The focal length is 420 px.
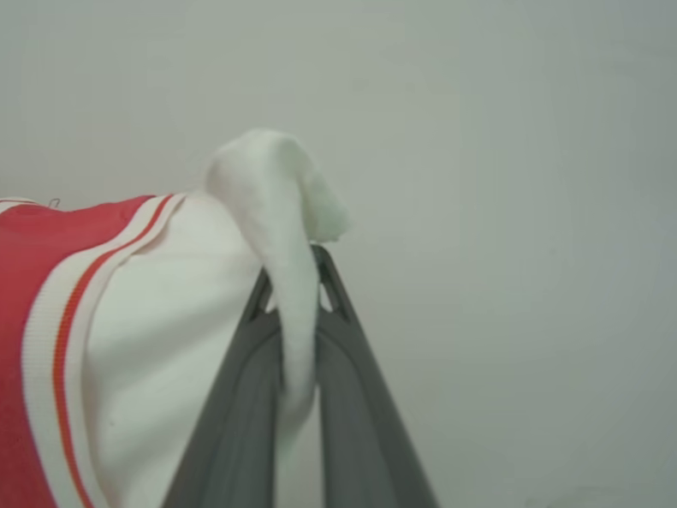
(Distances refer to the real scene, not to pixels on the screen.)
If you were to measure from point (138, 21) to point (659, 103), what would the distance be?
38.7 cm

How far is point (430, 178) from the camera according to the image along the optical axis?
0.331 metres

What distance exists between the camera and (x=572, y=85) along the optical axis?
31.1cm

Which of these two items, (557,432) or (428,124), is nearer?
(428,124)

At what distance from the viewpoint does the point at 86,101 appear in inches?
11.79

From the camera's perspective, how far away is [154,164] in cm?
31.8

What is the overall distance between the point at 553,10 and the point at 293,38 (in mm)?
184

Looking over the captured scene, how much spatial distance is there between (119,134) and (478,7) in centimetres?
28.4

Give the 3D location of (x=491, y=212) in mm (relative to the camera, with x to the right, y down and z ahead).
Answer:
(120, -33, 343)

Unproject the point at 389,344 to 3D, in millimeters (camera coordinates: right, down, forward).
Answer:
(45, 81, 385)

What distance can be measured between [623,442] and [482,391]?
16.3 centimetres

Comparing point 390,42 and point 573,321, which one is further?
point 573,321

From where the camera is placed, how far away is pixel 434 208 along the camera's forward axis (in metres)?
0.341

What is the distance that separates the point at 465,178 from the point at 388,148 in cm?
6.4

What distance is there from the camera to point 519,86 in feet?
1.019

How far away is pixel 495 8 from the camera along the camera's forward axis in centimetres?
29.5

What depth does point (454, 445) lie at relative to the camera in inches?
16.75

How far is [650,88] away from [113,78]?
1.305 feet

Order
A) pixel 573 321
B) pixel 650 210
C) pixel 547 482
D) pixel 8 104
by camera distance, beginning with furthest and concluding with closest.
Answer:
pixel 547 482
pixel 573 321
pixel 650 210
pixel 8 104

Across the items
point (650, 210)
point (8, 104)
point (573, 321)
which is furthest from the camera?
point (573, 321)

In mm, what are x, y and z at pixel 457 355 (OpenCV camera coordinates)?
(107, 91, 396)

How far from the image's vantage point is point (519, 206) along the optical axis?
1.117 feet

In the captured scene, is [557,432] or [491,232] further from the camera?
[557,432]
